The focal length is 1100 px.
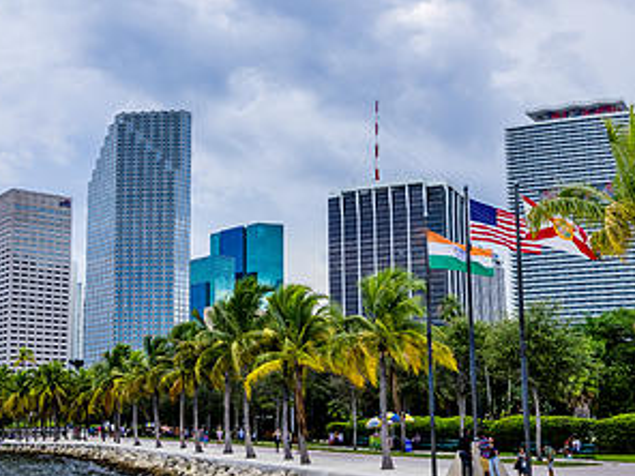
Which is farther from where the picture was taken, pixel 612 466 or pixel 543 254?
pixel 612 466

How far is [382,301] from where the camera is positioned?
4198 cm

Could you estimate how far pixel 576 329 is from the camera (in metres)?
71.7

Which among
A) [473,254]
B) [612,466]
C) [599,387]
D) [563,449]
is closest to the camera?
[473,254]

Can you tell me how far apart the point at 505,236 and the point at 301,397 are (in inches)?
676

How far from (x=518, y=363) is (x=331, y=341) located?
18377mm

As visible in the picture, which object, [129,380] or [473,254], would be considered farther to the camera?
[129,380]

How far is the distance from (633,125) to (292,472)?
838 inches

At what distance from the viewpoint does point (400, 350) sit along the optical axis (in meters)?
41.1

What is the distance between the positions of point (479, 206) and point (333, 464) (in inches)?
717

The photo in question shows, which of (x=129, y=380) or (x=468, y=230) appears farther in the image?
(x=129, y=380)

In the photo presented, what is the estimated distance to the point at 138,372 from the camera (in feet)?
250

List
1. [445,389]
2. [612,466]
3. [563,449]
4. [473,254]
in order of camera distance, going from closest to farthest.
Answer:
[473,254]
[612,466]
[563,449]
[445,389]

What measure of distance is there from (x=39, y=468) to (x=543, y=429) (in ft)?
109

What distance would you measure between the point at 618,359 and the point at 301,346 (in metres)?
43.6

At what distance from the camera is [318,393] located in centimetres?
7910

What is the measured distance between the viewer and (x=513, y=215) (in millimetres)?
30854

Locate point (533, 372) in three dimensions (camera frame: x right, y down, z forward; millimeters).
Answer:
(11033, 6902, 57813)

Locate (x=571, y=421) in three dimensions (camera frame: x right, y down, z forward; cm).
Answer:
(1230, 892, 5479)

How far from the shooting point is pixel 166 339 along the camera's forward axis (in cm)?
7323

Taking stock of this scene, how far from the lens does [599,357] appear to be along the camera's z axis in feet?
266

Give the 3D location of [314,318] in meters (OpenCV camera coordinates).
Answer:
(-0.15, 3.25, 44.60)

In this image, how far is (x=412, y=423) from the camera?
67515 millimetres
